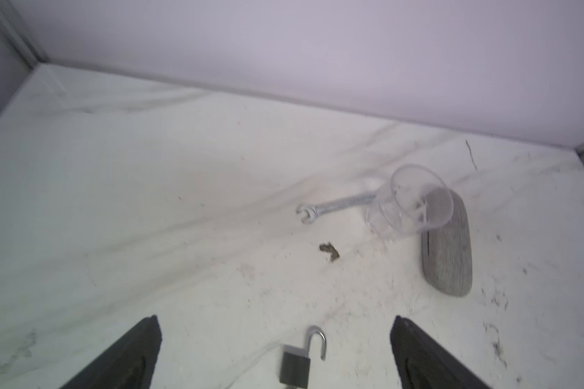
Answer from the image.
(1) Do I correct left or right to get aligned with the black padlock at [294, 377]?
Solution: right
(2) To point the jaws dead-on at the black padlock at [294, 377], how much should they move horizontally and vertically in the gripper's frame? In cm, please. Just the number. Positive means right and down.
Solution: [2.1, 20.0]
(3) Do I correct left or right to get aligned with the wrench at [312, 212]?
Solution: right
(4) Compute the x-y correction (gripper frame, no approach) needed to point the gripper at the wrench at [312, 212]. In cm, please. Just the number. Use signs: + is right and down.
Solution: [5.8, 9.1]
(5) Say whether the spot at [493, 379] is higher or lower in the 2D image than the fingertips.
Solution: lower
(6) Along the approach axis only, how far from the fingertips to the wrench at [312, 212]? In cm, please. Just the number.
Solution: 25.4
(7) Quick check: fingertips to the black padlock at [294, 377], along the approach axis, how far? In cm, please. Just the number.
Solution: 9.2
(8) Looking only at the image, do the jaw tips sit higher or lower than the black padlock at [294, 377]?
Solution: higher
